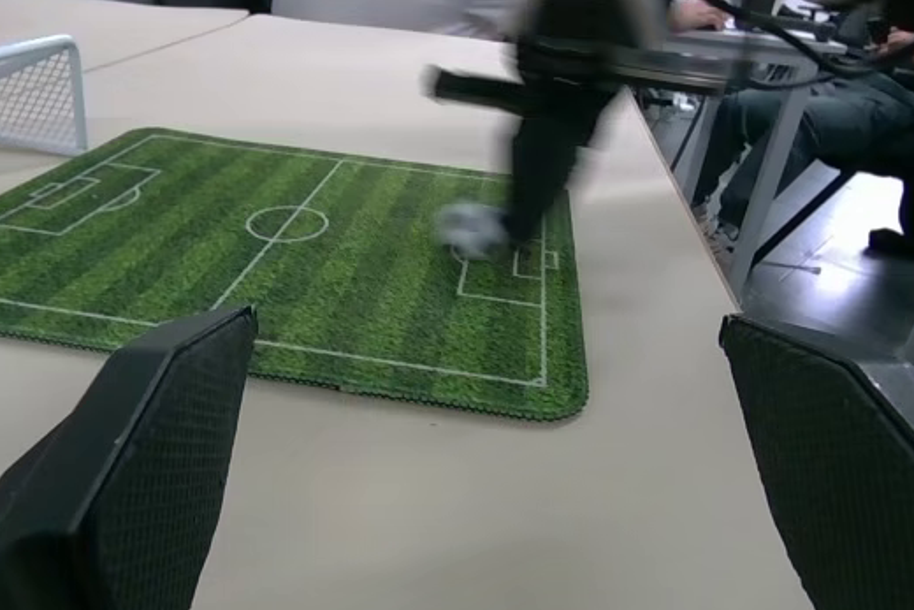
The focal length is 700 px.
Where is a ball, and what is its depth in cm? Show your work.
Position in the image: (471, 229)
Edges: (438, 231), (505, 231)
Apparent span = 505 - 438 = 67 px
Real span ~ 2.7 cm
Depth = focal length * real span / apparent span = 700 * 2.7 / 67 = 28.2 cm
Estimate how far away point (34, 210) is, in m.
0.277
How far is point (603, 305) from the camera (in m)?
0.253
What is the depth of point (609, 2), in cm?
24.0
